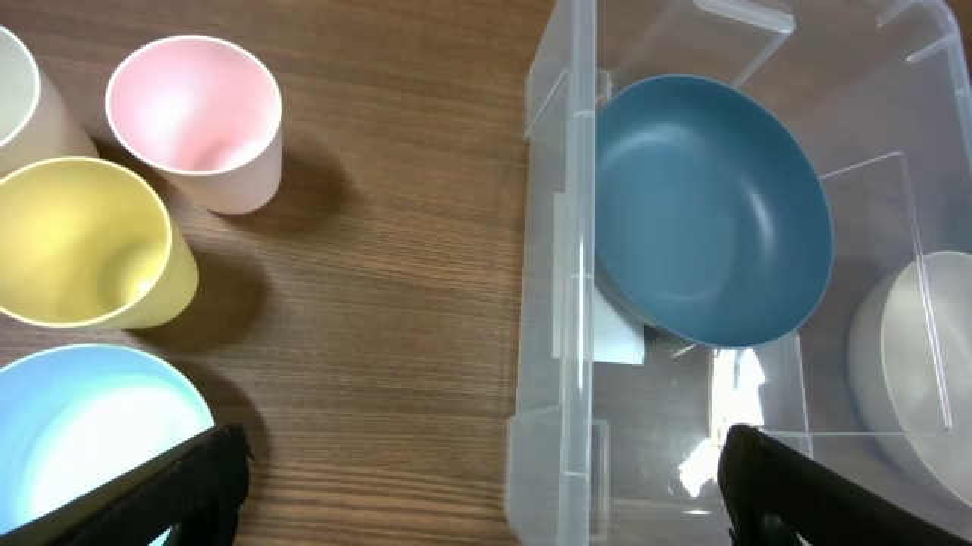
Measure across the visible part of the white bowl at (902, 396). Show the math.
Physical size ≈ 13.6 cm
Edges: (910, 264), (910, 475)
Size in pixels = 475 − 264 = 211 px
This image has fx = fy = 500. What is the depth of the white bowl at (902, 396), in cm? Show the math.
Depth = focal length × physical size / size in pixels = 500 × 13.6 / 211 = 32.2 cm
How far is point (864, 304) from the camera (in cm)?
35.0
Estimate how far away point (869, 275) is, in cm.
34.8
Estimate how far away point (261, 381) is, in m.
0.29
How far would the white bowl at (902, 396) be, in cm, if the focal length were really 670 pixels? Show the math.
Depth = focal length × physical size / size in pixels = 670 × 13.6 / 211 = 43.2 cm
